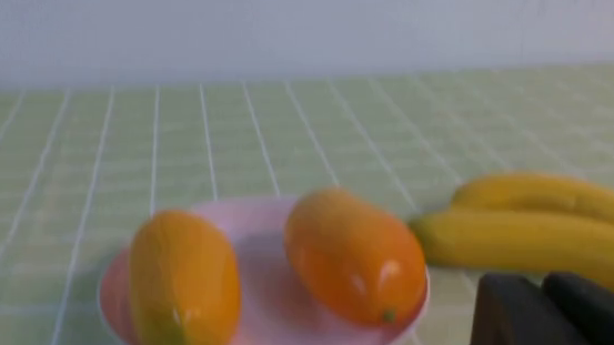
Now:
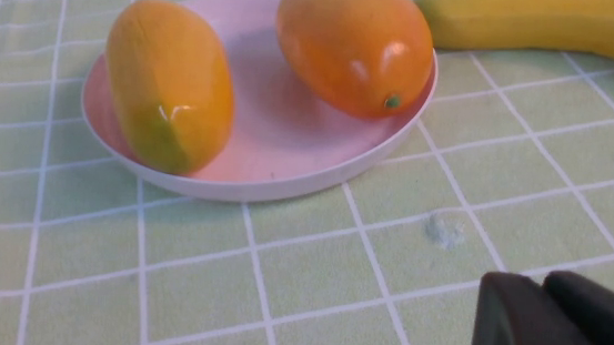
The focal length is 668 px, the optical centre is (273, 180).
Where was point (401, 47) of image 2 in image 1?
[396, 267]
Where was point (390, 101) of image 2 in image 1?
[385, 314]
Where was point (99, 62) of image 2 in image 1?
[118, 254]
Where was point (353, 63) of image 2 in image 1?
[353, 278]
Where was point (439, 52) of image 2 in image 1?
[431, 268]
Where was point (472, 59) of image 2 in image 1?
[462, 276]
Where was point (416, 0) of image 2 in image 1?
[411, 223]
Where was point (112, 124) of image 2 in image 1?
[124, 314]
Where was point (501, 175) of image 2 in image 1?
out of view
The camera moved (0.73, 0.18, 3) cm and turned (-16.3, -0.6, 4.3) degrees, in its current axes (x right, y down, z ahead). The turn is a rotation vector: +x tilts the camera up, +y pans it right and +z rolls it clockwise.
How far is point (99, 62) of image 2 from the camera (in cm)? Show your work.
Match in image 1: (118, 254)
Lens distortion: small
Corrected for the turn = (118, 254) rotated by (16.3, 0.6, -4.3) degrees = (123, 74)
Parallax in x = 123 - 99 = 24 px
Pixels from centre = 123 - 273 = -150 px
Depth = (focal length * move right - pixels from centre * move ahead) / parallax = (668 * 0.73 - (-150) * 3) / 24 = (487.64 - (-450)) / 24 = 937.64 / 24 = 39.1 cm
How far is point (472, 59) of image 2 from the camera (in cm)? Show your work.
Match in image 1: (462, 276)
Lens distortion: small
Corrected for the turn = (462, 276) rotated by (16.3, 0.6, -4.3) degrees = (470, 70)
Parallax in y = 70 - 59 = 11 px
Pixels from centre = 70 - 180 = -110 px
Depth = (focal length * move down - pixels from centre * move ahead) / parallax = (668 * 0.18 - (-110) * 3) / 11 = (120.24 - (-330)) / 11 = 450.24 / 11 = 40.9 cm
